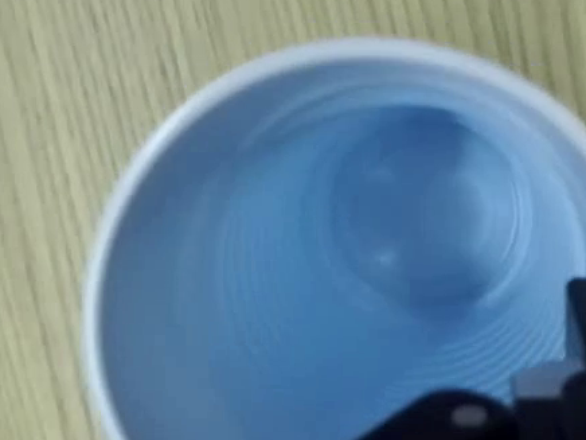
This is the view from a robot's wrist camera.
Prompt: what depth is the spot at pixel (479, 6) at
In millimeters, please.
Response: 259 millimeters

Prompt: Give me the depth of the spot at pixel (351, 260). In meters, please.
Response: 0.259 meters

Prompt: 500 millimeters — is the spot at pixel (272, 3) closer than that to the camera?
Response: Yes

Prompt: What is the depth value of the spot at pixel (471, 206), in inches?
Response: 10.3 inches

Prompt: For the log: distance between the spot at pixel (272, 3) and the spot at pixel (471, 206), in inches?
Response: 3.0 inches

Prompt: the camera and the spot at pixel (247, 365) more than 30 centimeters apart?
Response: No

